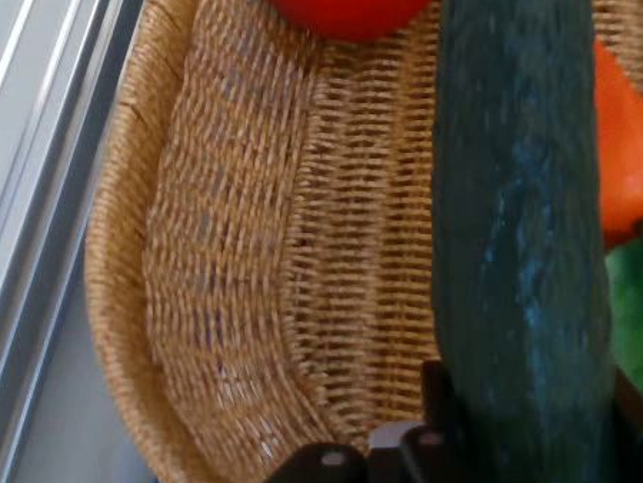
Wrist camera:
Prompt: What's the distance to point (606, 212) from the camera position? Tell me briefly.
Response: Looks like 28.6 centimetres.

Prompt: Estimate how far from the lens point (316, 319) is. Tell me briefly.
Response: 33.9 centimetres from the camera.

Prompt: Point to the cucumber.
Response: (520, 206)

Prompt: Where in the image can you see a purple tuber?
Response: I don't see a purple tuber.

